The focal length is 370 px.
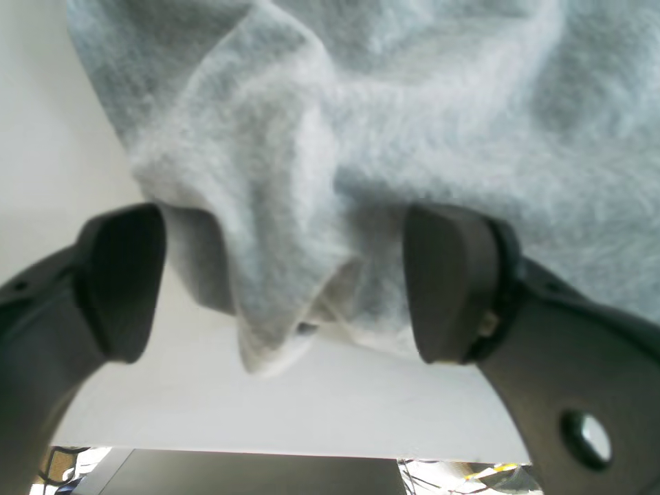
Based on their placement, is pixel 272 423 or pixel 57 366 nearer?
pixel 57 366

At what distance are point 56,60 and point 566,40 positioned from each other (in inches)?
7.52

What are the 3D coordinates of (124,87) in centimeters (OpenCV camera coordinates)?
(-6.8, -5.3, 11.6)

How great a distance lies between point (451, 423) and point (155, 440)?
0.135 metres

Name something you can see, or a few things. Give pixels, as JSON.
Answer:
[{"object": "T-shirt", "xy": [272, 303]}]

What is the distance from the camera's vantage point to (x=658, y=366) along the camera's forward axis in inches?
2.13

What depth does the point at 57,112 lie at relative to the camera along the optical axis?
150mm

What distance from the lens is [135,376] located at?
0.164 meters

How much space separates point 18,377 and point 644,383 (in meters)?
0.097

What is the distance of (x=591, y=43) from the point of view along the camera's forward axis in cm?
12.1

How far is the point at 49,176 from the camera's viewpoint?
5.99 inches

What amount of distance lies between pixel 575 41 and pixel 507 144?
39mm

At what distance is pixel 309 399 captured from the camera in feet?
0.543

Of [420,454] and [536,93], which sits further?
[420,454]

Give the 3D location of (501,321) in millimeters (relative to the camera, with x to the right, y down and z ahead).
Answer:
(34, 15, 79)

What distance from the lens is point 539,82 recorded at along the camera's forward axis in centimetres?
12.1

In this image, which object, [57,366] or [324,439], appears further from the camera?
[324,439]

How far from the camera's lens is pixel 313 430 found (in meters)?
0.167
